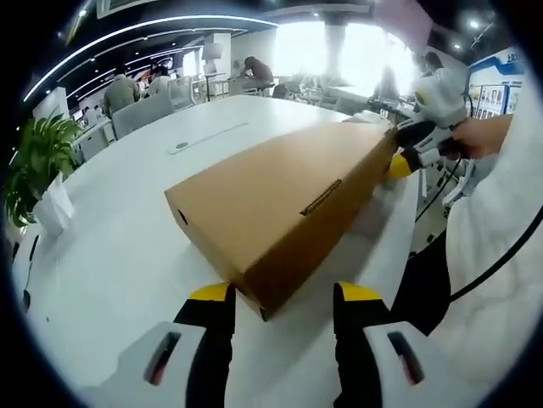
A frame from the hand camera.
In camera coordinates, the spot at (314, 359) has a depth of 5.2 inches.
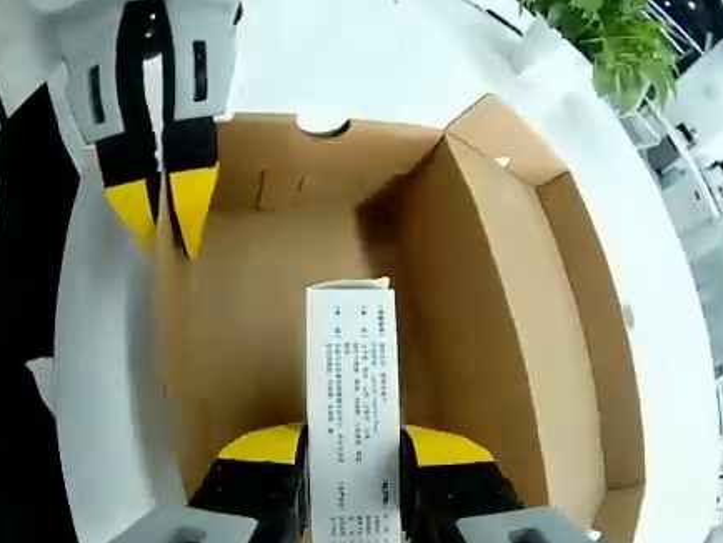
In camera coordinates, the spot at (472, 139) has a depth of 8.4 inches.
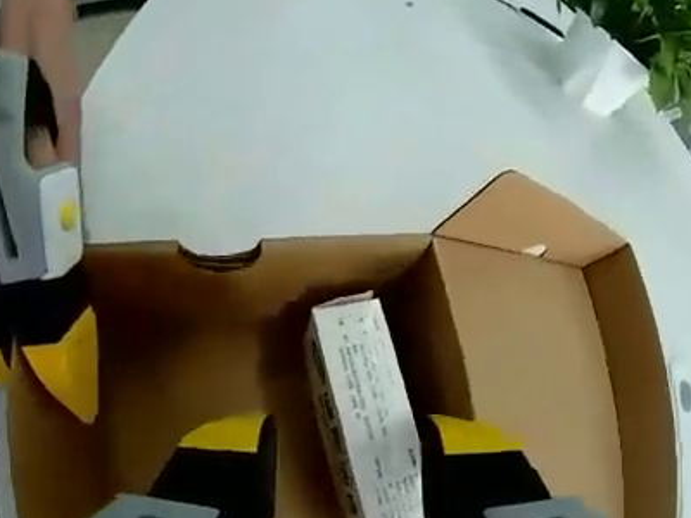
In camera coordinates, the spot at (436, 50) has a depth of 15.3 inches.
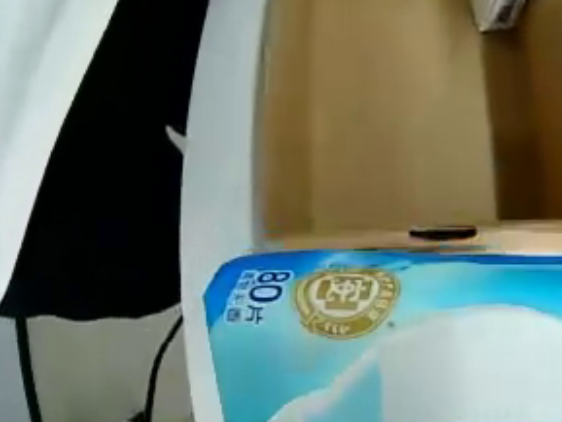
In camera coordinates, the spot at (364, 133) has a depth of 10.5 inches.
